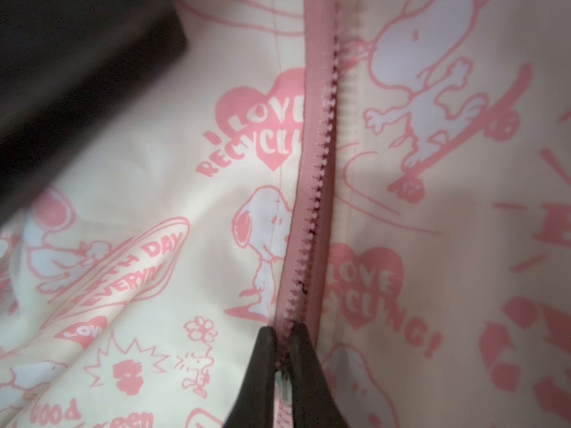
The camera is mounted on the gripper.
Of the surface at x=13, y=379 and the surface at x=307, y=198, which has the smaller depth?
The surface at x=307, y=198 sits closer.
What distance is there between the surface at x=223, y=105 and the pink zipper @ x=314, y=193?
It's about 47 mm.
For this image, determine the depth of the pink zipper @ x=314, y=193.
97 mm, roughly.
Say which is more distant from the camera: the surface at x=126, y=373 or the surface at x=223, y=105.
Looks like the surface at x=126, y=373.
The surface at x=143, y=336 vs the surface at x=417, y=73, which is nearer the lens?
The surface at x=417, y=73, by the look of it.
